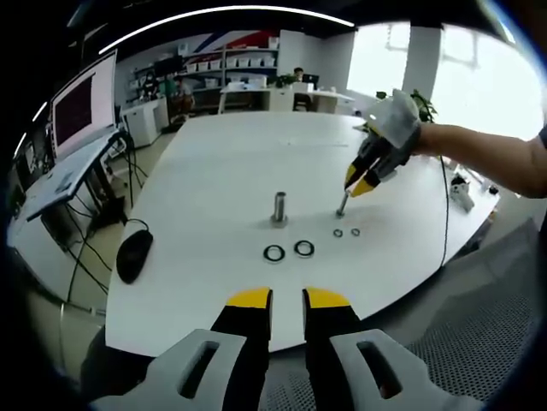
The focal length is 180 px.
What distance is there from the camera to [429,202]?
0.46m

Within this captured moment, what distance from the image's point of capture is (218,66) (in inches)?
141.62

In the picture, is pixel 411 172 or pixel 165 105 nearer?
pixel 411 172

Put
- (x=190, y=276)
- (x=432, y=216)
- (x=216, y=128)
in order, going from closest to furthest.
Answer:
1. (x=190, y=276)
2. (x=432, y=216)
3. (x=216, y=128)

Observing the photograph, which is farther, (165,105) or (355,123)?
(165,105)

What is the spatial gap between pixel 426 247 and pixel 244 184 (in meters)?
0.47

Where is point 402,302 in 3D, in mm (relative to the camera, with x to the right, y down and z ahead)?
(206, 163, 235)

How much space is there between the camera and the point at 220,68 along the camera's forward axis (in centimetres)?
366.2

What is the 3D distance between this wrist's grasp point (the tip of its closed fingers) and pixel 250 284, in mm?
150

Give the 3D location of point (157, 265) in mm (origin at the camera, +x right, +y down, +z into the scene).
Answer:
(-221, 99, 249)

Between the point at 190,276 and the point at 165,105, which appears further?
the point at 165,105

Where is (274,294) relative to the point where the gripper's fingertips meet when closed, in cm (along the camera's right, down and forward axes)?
(-1.1, 7.3, 12.0)

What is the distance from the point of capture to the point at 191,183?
0.43 metres

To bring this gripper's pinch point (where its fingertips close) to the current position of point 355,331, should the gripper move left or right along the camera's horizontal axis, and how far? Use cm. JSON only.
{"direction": "right", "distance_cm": 3.3}

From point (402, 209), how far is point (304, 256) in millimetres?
315

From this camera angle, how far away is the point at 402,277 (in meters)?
0.27

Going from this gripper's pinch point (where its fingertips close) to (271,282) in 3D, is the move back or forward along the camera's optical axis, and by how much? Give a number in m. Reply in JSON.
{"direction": "forward", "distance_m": 0.133}

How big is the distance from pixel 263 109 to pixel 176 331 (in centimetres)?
356.9

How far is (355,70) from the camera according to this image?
2933 mm

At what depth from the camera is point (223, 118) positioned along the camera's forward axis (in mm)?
923

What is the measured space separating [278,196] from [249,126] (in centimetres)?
63.7

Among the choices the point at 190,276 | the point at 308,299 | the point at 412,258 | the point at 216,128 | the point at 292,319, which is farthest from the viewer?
the point at 216,128

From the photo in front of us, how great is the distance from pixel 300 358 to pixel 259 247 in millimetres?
191

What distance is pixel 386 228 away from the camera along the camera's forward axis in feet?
1.17

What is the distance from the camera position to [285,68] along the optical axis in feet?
13.04

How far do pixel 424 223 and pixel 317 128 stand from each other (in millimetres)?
680

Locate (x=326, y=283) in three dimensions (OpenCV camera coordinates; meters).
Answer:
(0.067, 0.117, 0.261)
